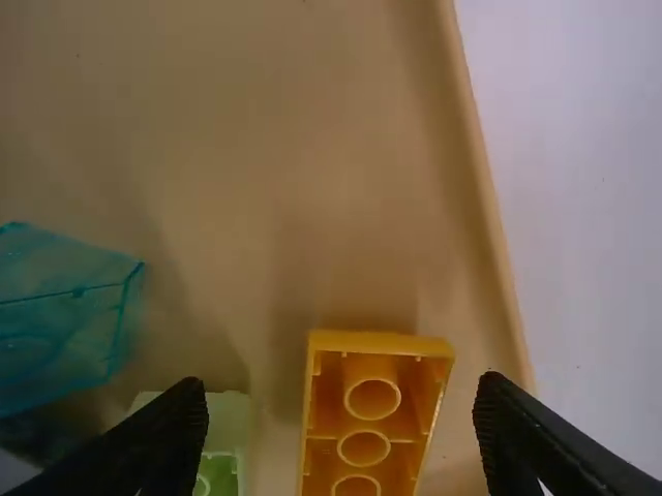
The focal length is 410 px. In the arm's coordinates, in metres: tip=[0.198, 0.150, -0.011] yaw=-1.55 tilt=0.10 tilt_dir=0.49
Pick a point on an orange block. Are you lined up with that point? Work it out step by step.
Orange block: pixel (367, 439)
Spot straight below the gripper: (341, 398)
Gap right in the image ≈ 0.007 m
Gap up in the image ≈ -0.014 m
Image right, in the arm's axes = (cos(yaw), sin(yaw)) = (cos(-1.55), sin(-1.55)) = (0.021, -1.000)
Image up, in the arm's axes = (-sin(yaw), cos(yaw)) = (1.000, 0.021)
Move = gap right * image right + gap up * image up = 0.007 * (0.021, -1.000) + (-0.014) * (1.000, 0.021) = (-0.014, -0.007) m
New position = tip + move = (0.198, 0.150) + (-0.014, -0.007) = (0.184, 0.143) m
Length of the move = sqrt((-0.014)^2 + (-0.007)^2) = 0.016 m
Lined up (within 0.02 m)? 0.016 < 0.02, so yes
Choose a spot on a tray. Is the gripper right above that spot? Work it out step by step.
Tray: pixel (332, 185)
Spot straight below the gripper: (341, 398)
Gap right in the image ≈ -0.002 m
Gap up in the image ≈ 0.047 m
Image right, in the arm's axes = (cos(yaw), sin(yaw)) = (cos(-1.55), sin(-1.55)) = (0.021, -1.000)
Image up, in the arm's axes = (-sin(yaw), cos(yaw)) = (1.000, 0.021)
Move = gap right * image right + gap up * image up = -0.002 * (0.021, -1.000) + 0.047 * (1.000, 0.021) = (0.047, 0.003) m
New position = tip + move = (0.198, 0.150) + (0.047, 0.003) = (0.245, 0.153) m
Length of the move = sqrt(0.047^2 + 0.003^2) = 0.047 m
Lined up (within 0.02 m)? 0.047 >= 0.02, so no
